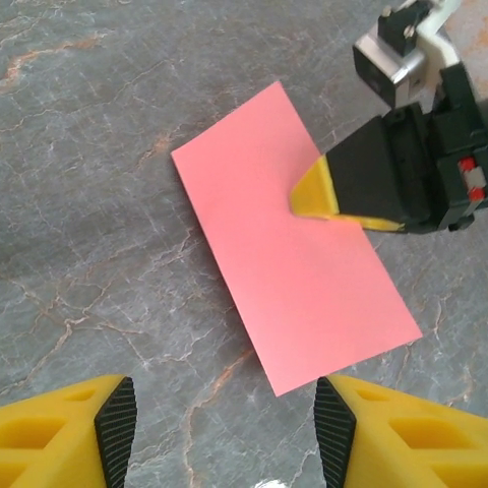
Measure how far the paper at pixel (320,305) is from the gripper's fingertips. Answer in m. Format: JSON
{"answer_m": 0.164}
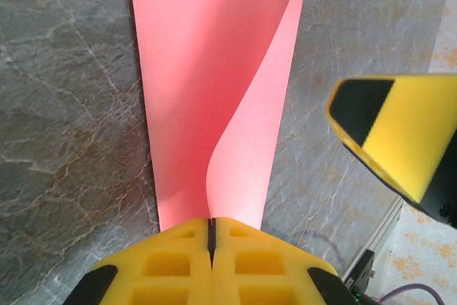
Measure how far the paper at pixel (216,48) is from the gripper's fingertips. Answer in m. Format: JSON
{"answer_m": 0.061}
